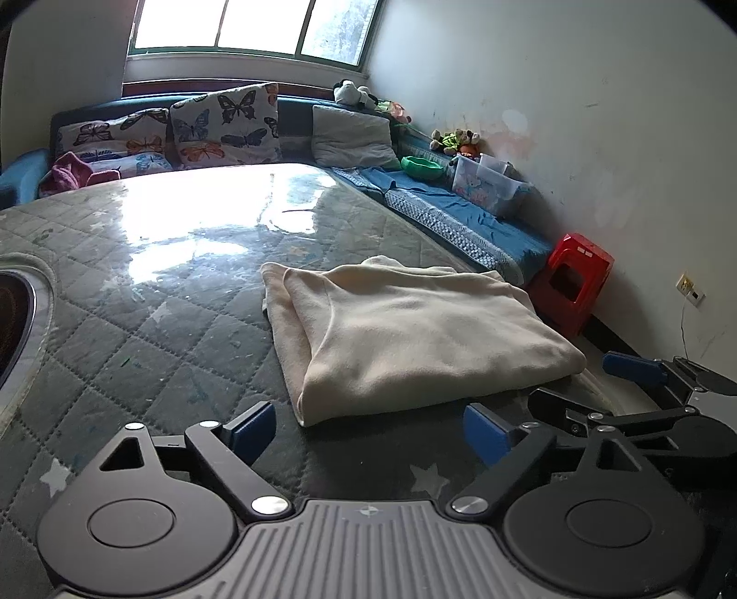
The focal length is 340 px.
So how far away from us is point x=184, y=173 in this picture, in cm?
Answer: 47.6cm
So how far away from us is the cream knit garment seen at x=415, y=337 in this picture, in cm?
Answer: 24.8cm
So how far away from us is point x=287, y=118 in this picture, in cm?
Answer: 178.0cm
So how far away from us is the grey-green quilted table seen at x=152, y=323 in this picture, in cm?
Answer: 22.4cm
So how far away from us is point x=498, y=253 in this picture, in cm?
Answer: 142.7cm
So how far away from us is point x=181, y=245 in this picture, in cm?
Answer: 31.4cm
